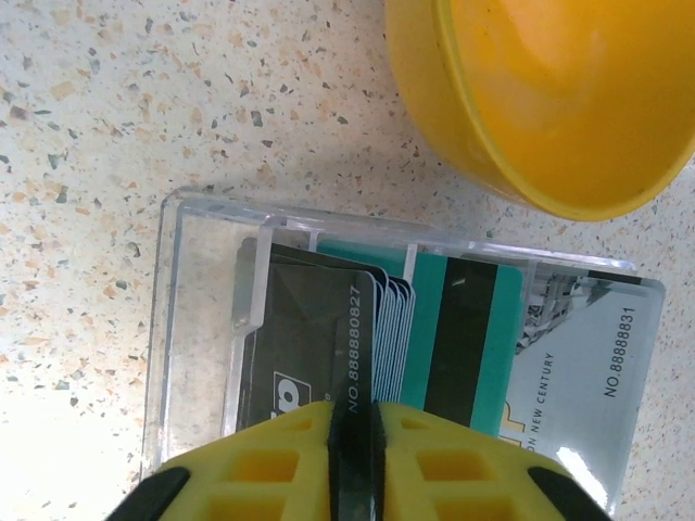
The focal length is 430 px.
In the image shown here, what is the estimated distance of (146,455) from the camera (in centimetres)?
12.9

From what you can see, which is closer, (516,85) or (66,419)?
(66,419)

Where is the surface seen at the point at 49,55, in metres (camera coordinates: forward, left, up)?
(0.104, 0.074, 0.051)

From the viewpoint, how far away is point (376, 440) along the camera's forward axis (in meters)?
0.076

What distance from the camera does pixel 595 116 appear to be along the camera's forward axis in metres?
0.146

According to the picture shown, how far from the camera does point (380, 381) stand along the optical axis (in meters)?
0.089

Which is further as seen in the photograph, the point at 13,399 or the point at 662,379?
the point at 662,379

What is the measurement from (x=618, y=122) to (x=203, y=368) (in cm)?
15.7

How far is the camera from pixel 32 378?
0.371ft

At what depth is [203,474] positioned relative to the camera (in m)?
0.061

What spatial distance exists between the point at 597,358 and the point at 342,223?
86 mm

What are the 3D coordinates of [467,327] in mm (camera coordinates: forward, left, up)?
(102, -29, -15)

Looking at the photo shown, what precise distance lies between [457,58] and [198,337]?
104 mm

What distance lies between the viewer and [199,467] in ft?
0.207

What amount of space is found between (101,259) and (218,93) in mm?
57

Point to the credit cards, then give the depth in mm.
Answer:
(478, 326), 102 mm

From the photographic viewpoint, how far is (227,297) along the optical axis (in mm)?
132

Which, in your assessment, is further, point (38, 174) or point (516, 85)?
point (516, 85)

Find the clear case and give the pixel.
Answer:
(196, 326)
